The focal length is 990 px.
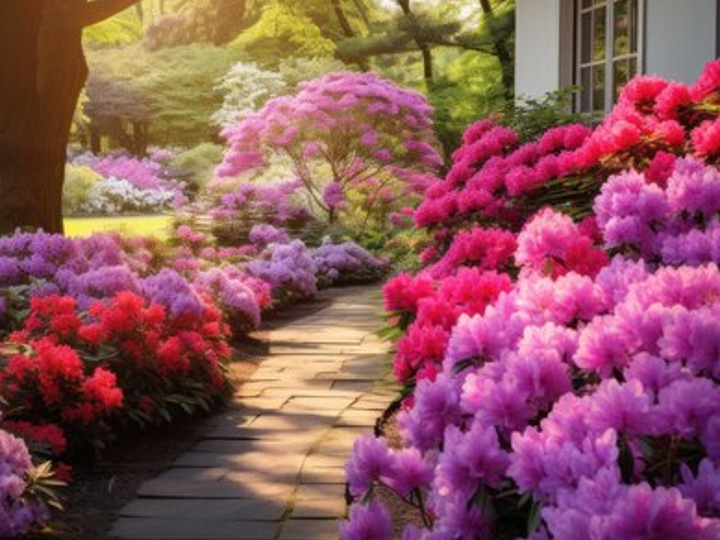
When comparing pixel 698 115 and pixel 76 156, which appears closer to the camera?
pixel 698 115

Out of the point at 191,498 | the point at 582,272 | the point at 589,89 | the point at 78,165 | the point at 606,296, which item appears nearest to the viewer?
the point at 606,296

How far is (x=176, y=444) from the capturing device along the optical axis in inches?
168

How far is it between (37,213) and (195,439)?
3.36m

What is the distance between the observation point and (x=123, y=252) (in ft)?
21.9

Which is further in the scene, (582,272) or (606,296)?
(582,272)

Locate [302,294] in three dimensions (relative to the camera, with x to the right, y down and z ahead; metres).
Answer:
(-0.52, 0.22, 8.92)

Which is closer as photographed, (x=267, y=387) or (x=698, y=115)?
(x=698, y=115)

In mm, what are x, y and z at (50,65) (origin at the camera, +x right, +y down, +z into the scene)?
(-2279, -1510, 7200)

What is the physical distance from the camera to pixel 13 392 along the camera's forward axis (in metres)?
3.80

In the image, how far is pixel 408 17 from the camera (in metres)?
20.9

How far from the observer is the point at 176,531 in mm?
3160

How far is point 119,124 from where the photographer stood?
29744 mm

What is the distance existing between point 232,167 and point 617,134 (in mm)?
9809

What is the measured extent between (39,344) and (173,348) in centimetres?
70

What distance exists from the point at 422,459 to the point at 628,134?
1.98 meters

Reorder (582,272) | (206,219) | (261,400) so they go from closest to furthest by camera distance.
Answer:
(582,272), (261,400), (206,219)

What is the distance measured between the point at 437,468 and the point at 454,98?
18340 millimetres

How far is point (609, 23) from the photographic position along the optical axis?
8.20 metres

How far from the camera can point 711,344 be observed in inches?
63.6

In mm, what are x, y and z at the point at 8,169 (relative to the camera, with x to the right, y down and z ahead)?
(-2522, -724, 6987)

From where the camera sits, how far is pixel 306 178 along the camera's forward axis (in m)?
13.2

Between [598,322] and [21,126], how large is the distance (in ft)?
19.8
